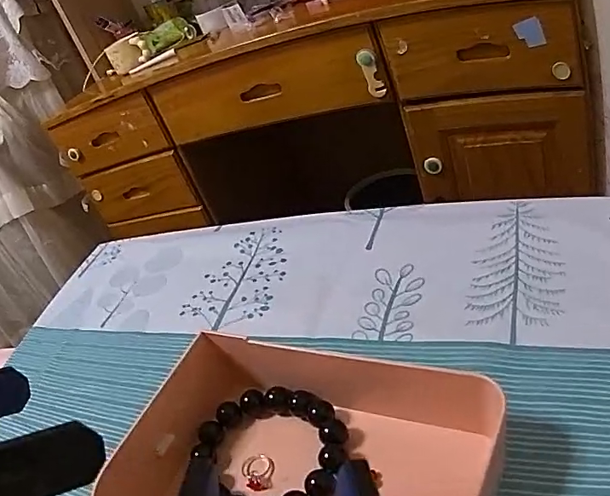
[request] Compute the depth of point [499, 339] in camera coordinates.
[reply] 27.8 cm
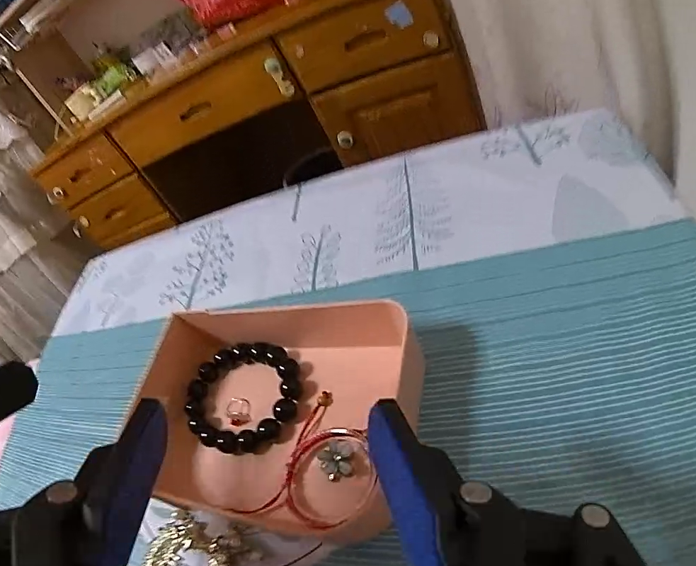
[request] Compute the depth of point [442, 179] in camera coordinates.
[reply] 35.8 cm
